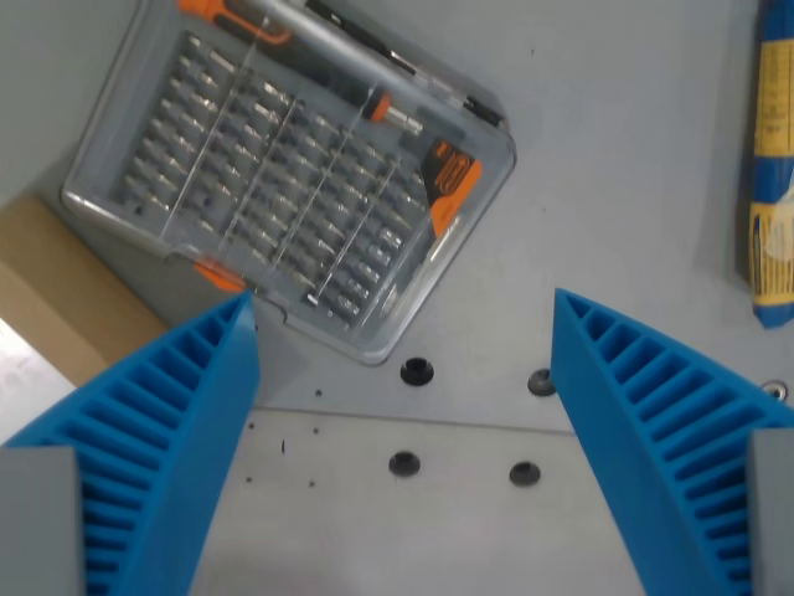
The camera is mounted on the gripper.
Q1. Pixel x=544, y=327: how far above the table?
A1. Approx. 0.0 centimeters.

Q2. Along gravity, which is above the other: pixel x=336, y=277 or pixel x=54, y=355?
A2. Pixel x=54, y=355.

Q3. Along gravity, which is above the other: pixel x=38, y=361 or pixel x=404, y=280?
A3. Pixel x=38, y=361.

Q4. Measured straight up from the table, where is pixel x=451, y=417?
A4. Approx. 0.0 centimeters.

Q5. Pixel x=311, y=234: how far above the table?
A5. Approx. 1.8 centimeters.

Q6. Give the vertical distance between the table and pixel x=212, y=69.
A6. Approx. 1.6 centimeters.

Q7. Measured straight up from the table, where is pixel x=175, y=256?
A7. Approx. 1.8 centimeters.

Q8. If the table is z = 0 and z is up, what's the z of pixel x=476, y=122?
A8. Approx. 1.5 centimeters.

